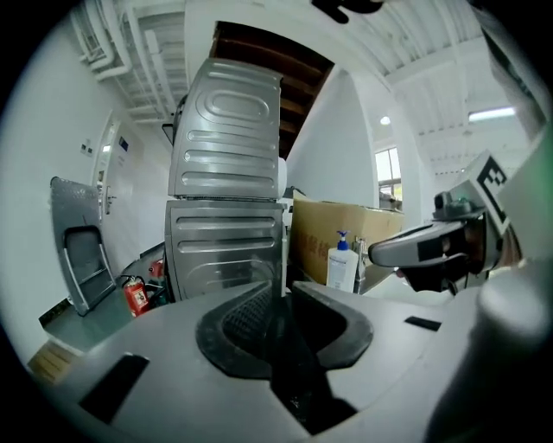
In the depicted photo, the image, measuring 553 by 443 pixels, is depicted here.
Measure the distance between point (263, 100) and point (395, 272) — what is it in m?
1.062

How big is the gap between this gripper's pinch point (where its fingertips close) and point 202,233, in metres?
0.471

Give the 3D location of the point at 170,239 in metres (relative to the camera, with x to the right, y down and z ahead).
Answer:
(-0.414, 0.073, 0.414)

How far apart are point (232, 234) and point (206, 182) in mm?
235

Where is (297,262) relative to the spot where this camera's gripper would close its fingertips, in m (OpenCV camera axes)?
(0.119, 0.230, 0.731)

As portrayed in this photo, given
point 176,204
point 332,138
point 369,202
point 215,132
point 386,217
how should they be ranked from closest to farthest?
1. point 176,204
2. point 215,132
3. point 386,217
4. point 369,202
5. point 332,138

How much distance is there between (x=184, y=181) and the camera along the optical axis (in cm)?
42.5

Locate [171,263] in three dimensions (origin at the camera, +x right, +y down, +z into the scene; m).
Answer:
(-0.423, 0.171, 0.416)

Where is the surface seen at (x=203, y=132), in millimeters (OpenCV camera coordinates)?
(-310, -361, 435)

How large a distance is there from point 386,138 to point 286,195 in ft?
19.377

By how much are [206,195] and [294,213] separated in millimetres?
566

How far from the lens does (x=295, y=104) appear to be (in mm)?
1299

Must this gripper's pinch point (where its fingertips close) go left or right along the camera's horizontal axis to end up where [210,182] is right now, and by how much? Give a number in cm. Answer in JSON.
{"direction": "left", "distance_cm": 27.7}

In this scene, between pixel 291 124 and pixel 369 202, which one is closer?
pixel 369 202

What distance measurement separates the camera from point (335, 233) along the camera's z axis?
1.826 feet

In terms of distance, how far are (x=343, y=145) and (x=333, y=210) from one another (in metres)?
0.938

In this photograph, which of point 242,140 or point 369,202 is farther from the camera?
point 369,202

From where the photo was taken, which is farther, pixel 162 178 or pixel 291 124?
pixel 162 178

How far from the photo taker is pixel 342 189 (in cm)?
114.9

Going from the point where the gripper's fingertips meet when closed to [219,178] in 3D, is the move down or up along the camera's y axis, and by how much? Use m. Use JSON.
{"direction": "up", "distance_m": 0.220}

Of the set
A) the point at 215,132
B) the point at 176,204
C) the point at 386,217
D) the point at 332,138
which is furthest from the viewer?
the point at 332,138

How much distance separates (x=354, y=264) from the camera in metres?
0.306

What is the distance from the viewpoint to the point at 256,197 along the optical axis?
0.553m

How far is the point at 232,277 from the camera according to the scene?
1.718ft

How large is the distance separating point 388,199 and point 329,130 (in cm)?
100.0

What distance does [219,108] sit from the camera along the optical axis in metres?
0.446

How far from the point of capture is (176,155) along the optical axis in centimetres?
40.0
